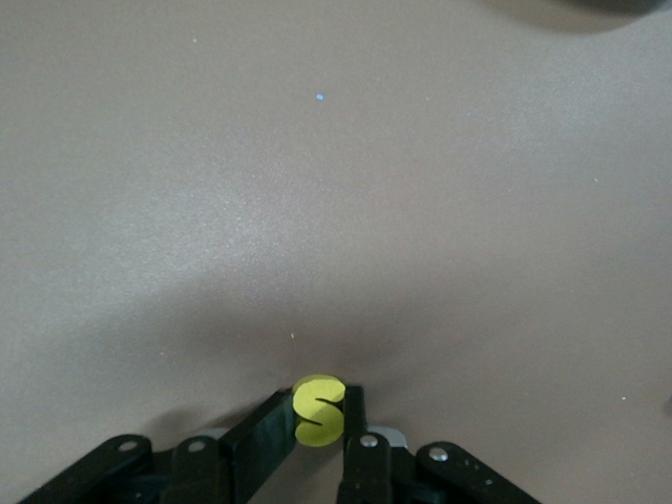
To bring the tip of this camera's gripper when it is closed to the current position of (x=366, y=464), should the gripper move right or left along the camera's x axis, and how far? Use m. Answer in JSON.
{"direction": "right", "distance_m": 0.017}

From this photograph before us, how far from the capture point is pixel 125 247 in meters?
0.15

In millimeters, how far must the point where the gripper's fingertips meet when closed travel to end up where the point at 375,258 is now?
66

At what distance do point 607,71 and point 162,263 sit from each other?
22.1 centimetres

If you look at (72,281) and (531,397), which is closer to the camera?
(72,281)

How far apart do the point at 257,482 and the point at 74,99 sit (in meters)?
0.15

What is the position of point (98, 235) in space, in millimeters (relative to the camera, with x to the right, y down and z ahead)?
(-87, -8, 146)

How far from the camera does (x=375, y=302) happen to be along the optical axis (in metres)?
0.17

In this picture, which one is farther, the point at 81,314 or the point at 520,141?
the point at 520,141

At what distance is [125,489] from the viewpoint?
9.7cm

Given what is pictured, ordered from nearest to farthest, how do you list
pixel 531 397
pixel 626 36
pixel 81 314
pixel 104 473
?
1. pixel 104 473
2. pixel 81 314
3. pixel 531 397
4. pixel 626 36

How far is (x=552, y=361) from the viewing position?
180mm

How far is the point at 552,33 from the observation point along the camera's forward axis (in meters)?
0.19

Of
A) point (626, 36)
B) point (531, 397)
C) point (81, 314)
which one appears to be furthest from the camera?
point (626, 36)

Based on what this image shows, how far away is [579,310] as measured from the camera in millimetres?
184

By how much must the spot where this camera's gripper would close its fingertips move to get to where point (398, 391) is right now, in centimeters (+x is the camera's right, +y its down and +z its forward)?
(3.4, -0.8, 0.0)

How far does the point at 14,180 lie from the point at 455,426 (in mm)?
191

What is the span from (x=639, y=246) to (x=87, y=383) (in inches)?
9.58

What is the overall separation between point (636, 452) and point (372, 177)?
0.17 metres

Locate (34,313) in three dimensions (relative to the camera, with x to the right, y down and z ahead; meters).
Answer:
(-0.106, 0.020, 0.140)

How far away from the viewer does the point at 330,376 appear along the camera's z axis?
158 millimetres

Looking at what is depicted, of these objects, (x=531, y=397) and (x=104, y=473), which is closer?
(x=104, y=473)

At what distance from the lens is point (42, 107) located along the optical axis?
144 millimetres

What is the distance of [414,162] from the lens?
0.17 m

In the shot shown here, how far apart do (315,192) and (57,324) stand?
0.342 ft

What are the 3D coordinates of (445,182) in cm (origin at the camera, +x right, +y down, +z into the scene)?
(4.6, -3.2, 17.5)

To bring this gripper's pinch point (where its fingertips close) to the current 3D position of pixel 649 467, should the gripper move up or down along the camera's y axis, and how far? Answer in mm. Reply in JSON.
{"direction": "down", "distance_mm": 35}
